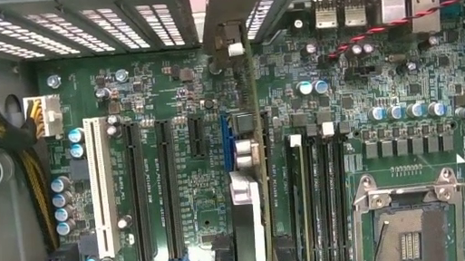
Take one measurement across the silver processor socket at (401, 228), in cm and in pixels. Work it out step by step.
Actual size ≈ 7.6 cm
Edges: (353, 230), (461, 226)
Apparent size = sqrt((461 - 353)^2 + (230 - 226)^2) = 108 px
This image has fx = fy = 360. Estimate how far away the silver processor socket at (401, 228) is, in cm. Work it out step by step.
Depth = focal length * actual size / apparent size = 360 * 7.6 / 108 = 25.3 cm
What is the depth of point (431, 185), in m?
0.239
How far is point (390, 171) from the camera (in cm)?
23.8
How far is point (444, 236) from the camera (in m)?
0.243
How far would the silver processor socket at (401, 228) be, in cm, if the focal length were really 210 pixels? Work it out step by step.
Depth = focal length * actual size / apparent size = 210 * 7.6 / 108 = 14.8 cm
